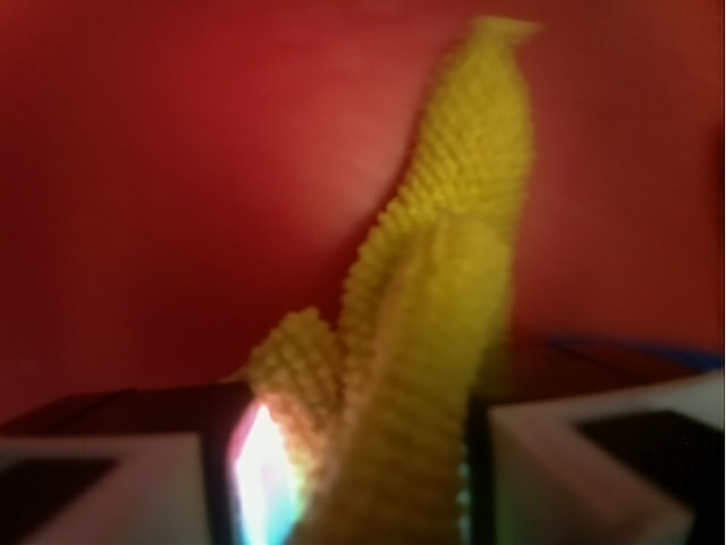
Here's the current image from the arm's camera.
the surface at (x=411, y=68) range from camera (millimeters) = 73
the surface at (x=269, y=144) depth from viewpoint (millimeters) = 74
depth reading for the surface at (x=425, y=39) (millimeters) = 72
depth of the surface at (x=352, y=131) (millimeters) = 74
the surface at (x=666, y=18) camera range (millimeters) = 74
